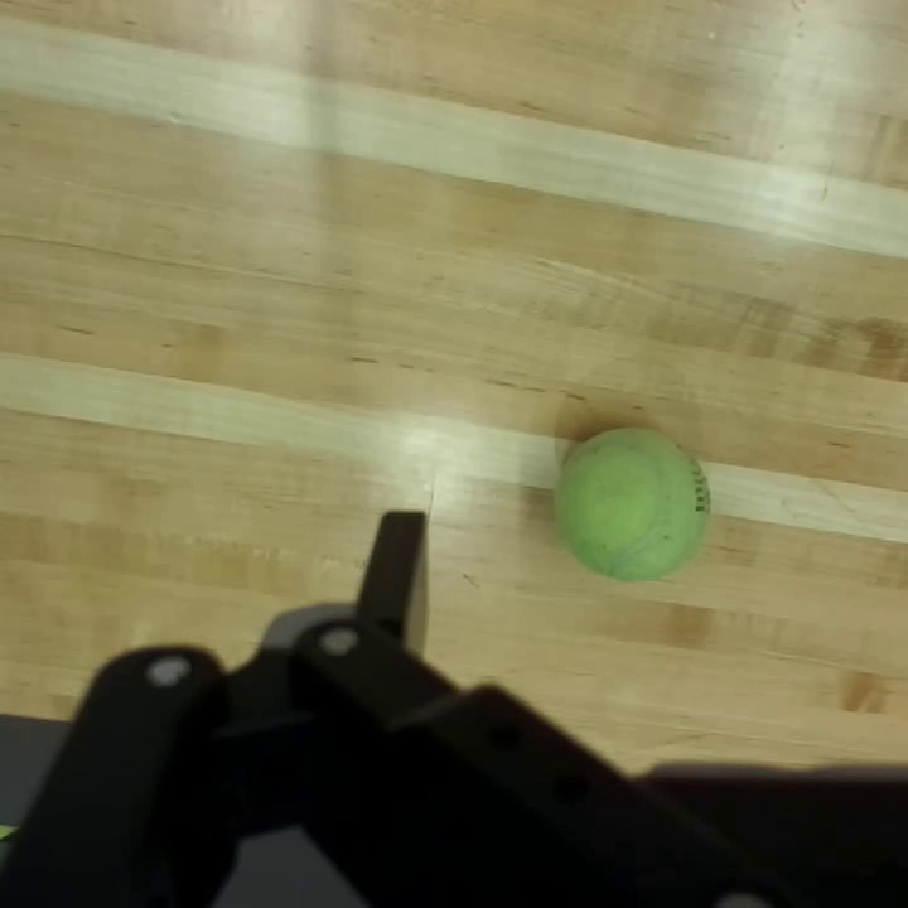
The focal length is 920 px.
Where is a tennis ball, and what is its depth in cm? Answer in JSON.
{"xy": [633, 505], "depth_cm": 36.4}
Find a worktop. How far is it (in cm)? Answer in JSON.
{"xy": [86, 505], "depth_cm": 41.6}
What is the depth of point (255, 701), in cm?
11.0
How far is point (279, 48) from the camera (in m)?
0.343
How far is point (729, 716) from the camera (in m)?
0.489
